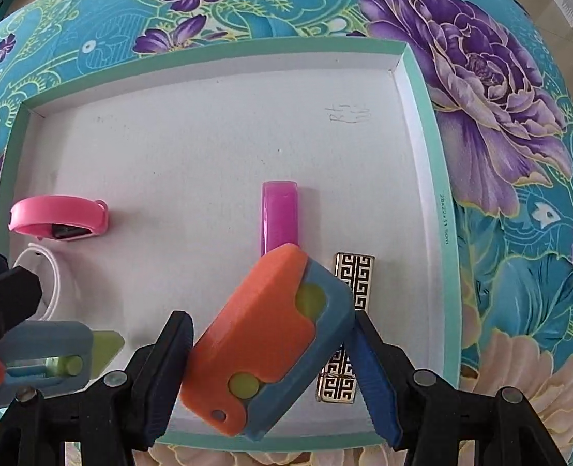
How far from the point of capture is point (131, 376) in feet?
0.243

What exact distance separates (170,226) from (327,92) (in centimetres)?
13.0

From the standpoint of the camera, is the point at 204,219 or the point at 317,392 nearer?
the point at 317,392

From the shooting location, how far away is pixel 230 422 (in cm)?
9.2

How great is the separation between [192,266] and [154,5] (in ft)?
0.744

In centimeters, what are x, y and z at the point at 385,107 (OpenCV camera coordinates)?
(6.5, -8.1, 18.8)

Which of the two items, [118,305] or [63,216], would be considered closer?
[63,216]

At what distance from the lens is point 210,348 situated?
9.6cm

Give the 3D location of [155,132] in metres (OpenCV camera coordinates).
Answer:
(-0.085, -0.067, 0.188)

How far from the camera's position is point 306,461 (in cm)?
15.6

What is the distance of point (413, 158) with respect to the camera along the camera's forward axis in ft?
0.600

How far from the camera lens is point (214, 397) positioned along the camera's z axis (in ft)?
0.304

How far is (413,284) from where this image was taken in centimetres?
17.2

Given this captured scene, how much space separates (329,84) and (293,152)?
5.5 centimetres

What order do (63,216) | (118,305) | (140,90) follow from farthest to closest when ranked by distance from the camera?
(140,90) → (118,305) → (63,216)

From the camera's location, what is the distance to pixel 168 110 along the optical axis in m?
0.190

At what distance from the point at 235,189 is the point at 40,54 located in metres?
0.259

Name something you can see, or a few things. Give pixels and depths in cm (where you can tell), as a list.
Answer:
- magenta stick (281, 217): 16.8 cm
- gold patterned bar (353, 279)
- pink watch (58, 220): 13.8 cm
